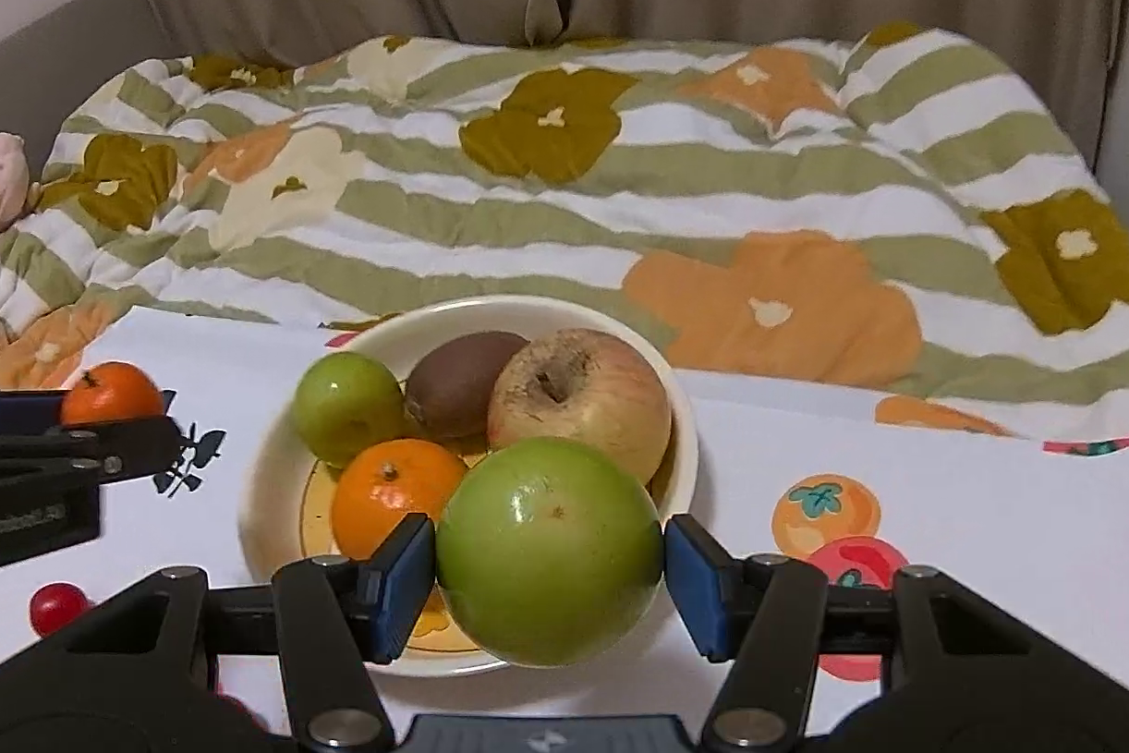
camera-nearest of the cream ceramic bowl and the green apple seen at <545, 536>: The green apple.
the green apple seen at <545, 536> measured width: 4 centimeters.
